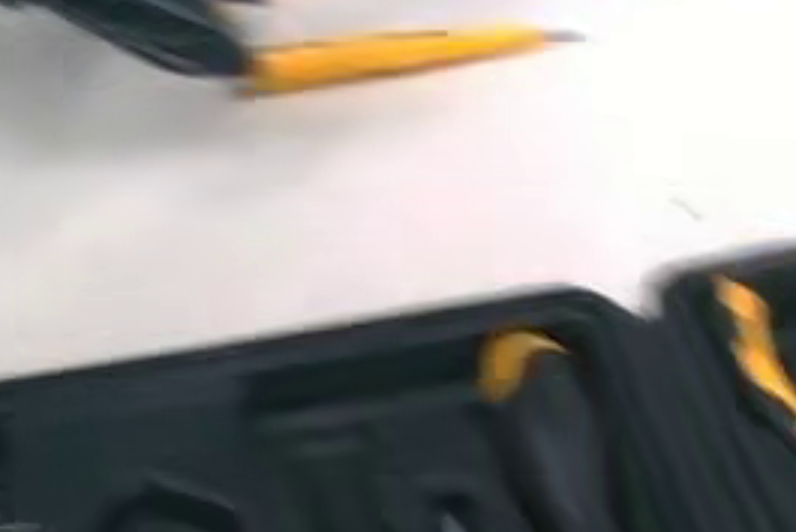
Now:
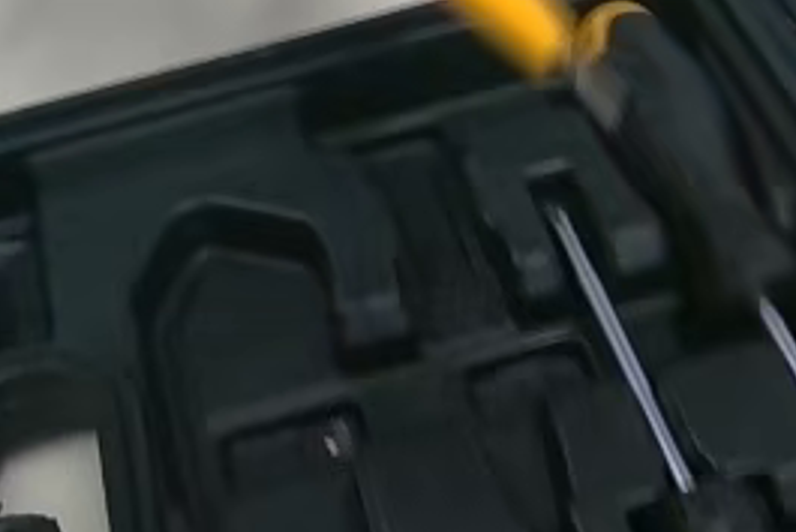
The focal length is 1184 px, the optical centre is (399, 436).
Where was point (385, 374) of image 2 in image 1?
out of view
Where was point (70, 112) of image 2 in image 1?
[44, 387]
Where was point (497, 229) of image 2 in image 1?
out of view
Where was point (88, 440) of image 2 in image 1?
out of view
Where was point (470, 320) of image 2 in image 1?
out of view
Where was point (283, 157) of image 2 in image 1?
[223, 445]
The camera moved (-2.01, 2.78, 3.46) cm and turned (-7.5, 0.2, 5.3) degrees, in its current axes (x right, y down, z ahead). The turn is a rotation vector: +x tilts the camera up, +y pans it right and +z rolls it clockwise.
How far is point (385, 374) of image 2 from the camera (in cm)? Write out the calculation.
In image 1: out of view, so can't triangulate
Depth ~ 22.4 cm
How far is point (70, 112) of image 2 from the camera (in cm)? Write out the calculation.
In image 1: (44, 387)
Lens distortion: small
Without the rotation = (44, 387) rotated by (7.5, -0.2, -5.3) degrees = (25, 264)
Parallax in y = 264 - 112 = 152 px
Pixels from centre = 264 - 436 = -172 px
Depth = (focal length * move down - pixels from centre * move ahead) / parallax = (1184 * 2.78 - (-172) * 3.46) / 152 = (3291.52 - (-595.12)) / 152 = 3886.64 / 152 = 25.6 cm
